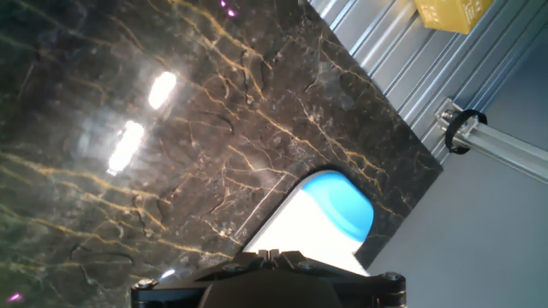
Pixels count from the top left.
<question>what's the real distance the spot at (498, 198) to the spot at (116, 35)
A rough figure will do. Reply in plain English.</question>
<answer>distance from the spot at (498, 198) to the spot at (116, 35) is roughly 61 cm</answer>
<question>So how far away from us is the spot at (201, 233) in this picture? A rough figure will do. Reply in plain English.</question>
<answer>The spot at (201, 233) appears at a camera distance of 38 cm.</answer>
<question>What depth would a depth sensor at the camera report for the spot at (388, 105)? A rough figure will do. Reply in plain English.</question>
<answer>The distance between the lens and the spot at (388, 105) is 44 cm.</answer>
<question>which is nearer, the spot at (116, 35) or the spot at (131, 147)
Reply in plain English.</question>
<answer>Between the spot at (116, 35) and the spot at (131, 147), the one more in the foreground is the spot at (116, 35).</answer>
